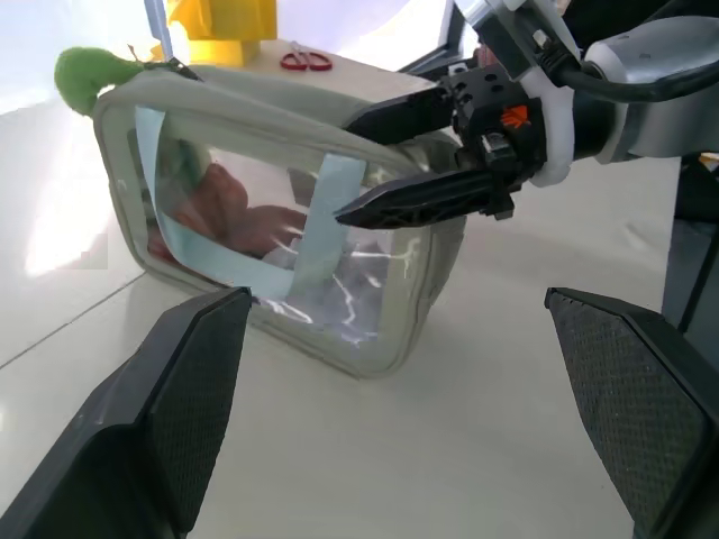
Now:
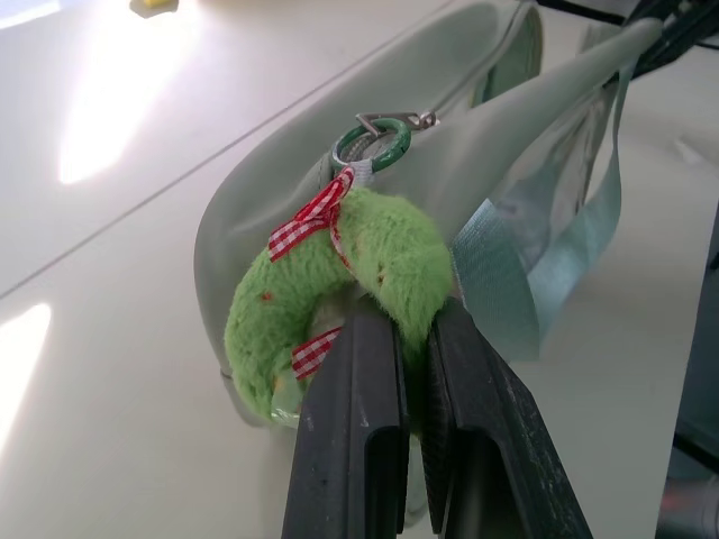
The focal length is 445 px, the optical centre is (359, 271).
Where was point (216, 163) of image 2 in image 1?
hidden
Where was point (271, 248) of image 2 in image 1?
moved
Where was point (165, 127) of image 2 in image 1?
hidden
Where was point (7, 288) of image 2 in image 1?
out of view
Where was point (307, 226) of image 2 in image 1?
moved
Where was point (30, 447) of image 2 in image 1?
out of view
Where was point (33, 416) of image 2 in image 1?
out of view
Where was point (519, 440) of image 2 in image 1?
on the gripper
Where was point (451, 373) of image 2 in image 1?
on the gripper
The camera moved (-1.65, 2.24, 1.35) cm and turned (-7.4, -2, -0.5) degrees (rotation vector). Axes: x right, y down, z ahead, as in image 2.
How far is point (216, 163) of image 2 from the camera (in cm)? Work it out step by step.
In image 1: hidden, so can't triangulate
Estimated depth ≈ 39.0 cm
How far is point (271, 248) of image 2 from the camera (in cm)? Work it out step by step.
In image 1: it moved, so can't triangulate
Estimated depth ≈ 9.6 cm
